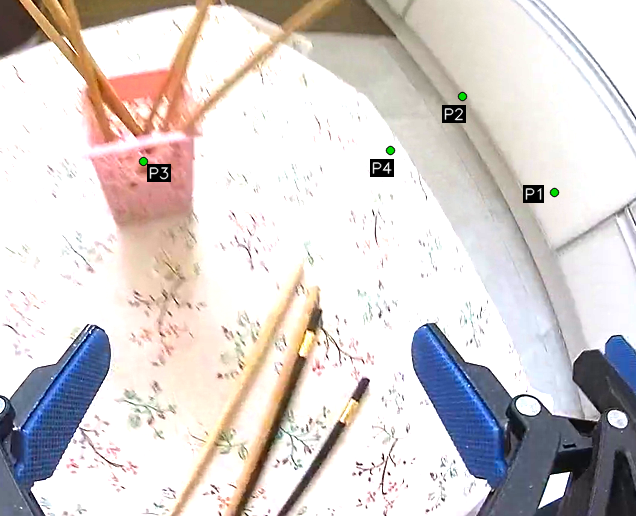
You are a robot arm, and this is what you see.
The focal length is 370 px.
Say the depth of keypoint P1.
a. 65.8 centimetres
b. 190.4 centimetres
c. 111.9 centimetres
a
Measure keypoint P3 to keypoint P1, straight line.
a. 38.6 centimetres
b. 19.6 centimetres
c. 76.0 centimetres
c
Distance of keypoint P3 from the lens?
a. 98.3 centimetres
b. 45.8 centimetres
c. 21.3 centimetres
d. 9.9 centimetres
c
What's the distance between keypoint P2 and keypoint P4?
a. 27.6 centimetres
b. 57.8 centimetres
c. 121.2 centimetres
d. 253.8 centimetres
b
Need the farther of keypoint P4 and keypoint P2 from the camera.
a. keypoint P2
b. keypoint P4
a
